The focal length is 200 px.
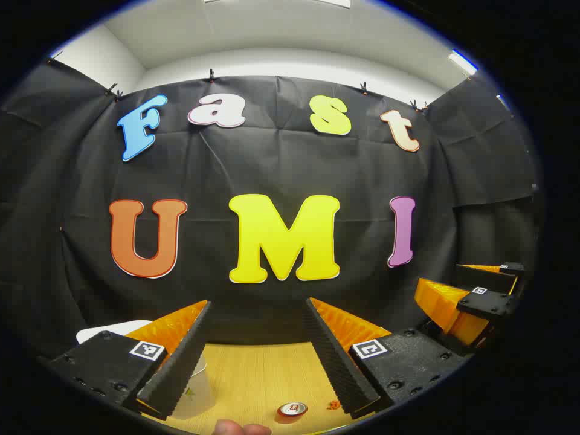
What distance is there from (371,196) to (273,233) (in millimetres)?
371

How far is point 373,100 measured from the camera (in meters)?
0.72

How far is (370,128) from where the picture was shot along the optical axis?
69.0 centimetres

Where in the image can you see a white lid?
(115, 328)

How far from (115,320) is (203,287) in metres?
0.46

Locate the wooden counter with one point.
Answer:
(263, 374)

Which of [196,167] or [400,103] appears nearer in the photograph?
[196,167]

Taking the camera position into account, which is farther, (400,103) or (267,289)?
(400,103)

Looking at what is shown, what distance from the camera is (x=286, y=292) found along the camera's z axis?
1.822 feet

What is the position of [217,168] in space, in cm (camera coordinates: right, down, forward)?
(-22.9, -18.0, 57.0)

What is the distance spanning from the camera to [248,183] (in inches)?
23.02

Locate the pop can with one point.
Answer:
(292, 409)

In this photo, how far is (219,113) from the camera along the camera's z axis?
23.37 inches

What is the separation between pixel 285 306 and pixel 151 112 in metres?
0.99

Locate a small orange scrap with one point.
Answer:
(334, 405)

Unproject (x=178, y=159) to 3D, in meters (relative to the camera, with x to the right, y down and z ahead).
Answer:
(-0.369, -0.228, 0.549)

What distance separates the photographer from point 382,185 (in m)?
0.64

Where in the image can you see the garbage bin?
[194,389]

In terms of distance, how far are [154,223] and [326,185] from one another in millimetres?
580

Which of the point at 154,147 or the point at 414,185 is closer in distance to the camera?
the point at 154,147

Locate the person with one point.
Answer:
[239, 428]

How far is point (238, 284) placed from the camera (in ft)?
1.73

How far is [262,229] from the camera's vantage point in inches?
22.29
